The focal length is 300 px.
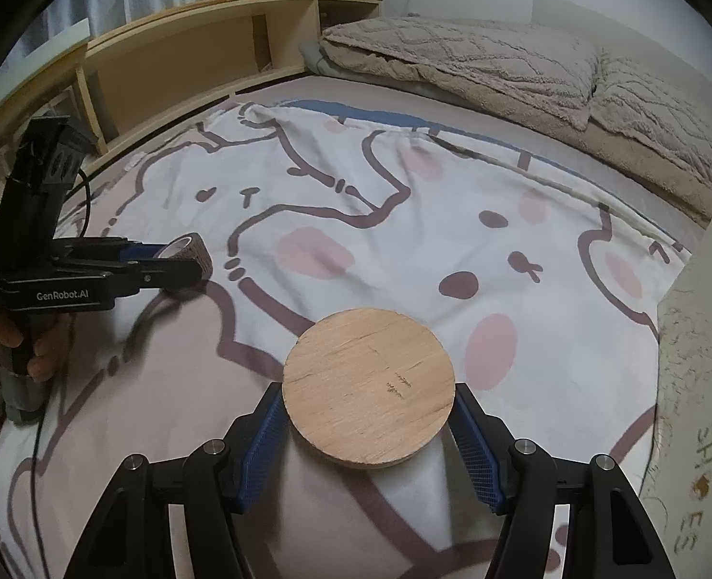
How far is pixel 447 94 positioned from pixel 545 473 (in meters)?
0.694

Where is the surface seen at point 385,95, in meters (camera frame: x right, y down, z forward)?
(0.060, -0.432, 0.554)

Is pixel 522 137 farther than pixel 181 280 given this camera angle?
Yes

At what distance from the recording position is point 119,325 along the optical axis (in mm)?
168

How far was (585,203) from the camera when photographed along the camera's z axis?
20.9 cm

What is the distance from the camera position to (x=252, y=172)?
296 millimetres

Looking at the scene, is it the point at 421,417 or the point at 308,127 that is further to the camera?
the point at 308,127

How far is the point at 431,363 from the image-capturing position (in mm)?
108

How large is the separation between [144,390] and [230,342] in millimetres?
64

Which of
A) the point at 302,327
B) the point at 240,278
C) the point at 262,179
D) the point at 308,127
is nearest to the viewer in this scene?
the point at 302,327

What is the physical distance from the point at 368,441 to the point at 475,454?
1.39 inches

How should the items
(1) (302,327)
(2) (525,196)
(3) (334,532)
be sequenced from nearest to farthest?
1. (3) (334,532)
2. (1) (302,327)
3. (2) (525,196)

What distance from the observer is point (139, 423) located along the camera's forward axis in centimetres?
12.0

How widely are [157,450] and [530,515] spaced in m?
0.160

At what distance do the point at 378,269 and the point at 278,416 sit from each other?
0.381 feet

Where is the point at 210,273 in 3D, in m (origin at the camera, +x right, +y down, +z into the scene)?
(-0.104, -0.013, 0.194)

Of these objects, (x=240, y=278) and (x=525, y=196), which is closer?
(x=240, y=278)

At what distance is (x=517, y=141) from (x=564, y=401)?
435mm

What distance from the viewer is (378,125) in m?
0.338

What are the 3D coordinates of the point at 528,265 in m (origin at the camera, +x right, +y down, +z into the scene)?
(0.119, -0.019, 0.180)

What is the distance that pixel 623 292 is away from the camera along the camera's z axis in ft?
0.526

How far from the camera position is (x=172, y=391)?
0.442ft

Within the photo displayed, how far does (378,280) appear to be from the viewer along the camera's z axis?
18.1 centimetres
